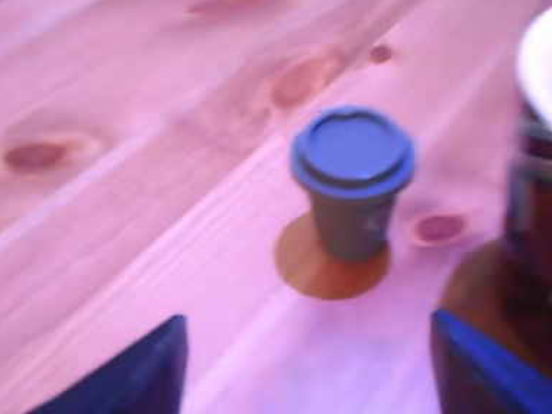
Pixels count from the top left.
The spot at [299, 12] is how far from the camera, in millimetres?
I'd say 314 millimetres.
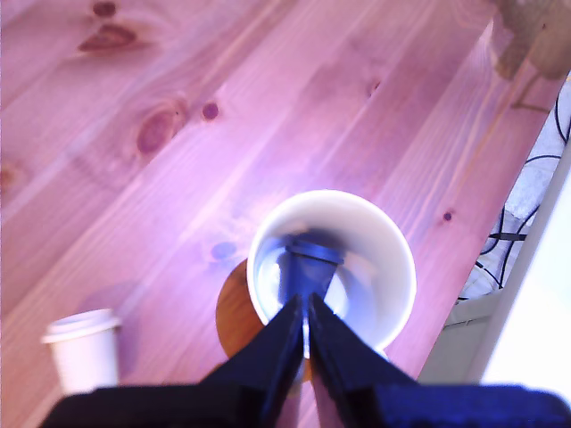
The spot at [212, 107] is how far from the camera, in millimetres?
I'd say 291 millimetres.
